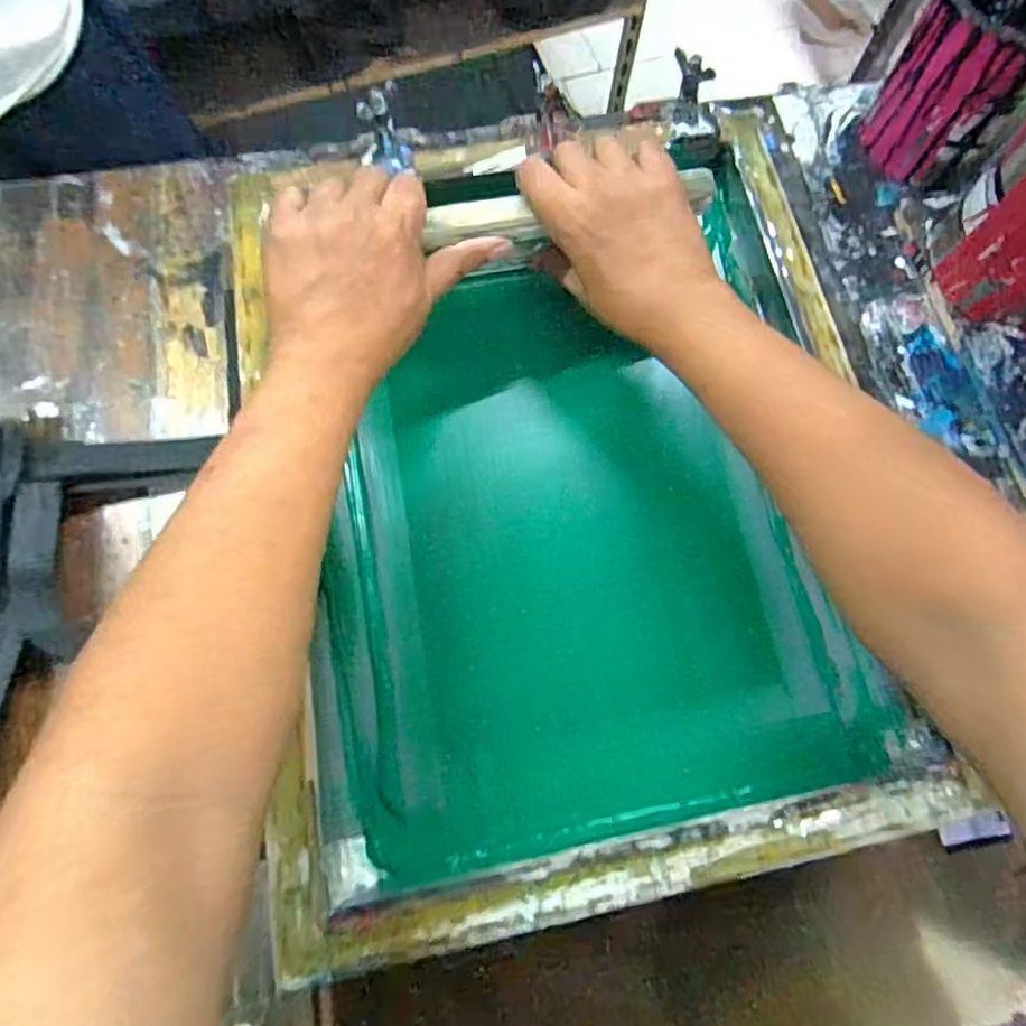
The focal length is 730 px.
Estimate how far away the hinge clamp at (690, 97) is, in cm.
55.5
